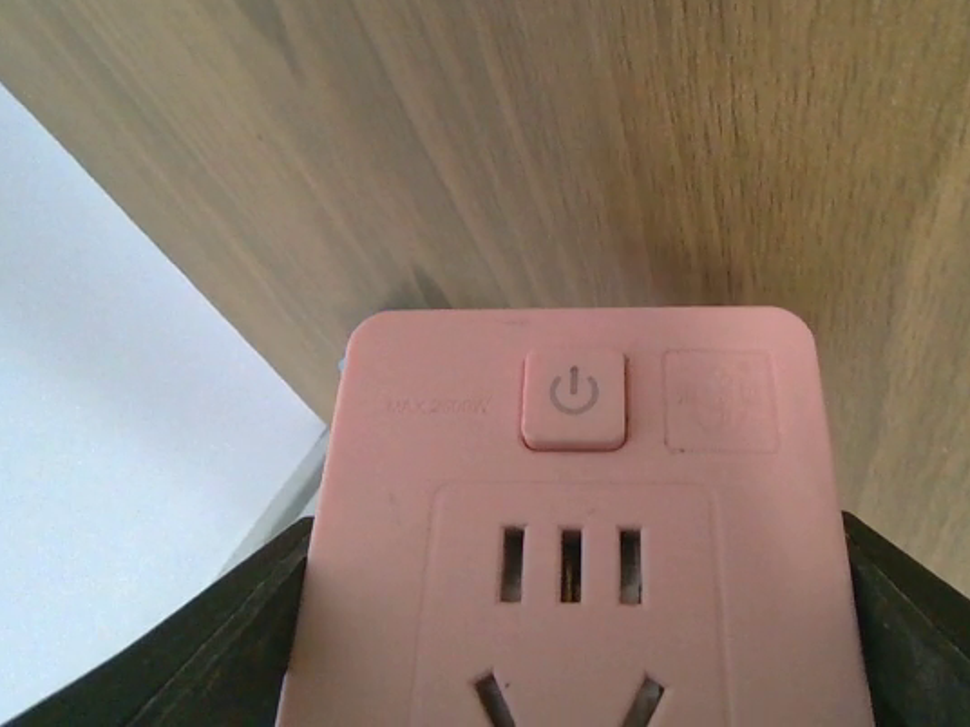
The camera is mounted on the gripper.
- the power button at (572, 387)_width: 11mm
- the power button at (572, 387) observed depth: 80mm
- the socket at (589, 581) range from camera: 69mm
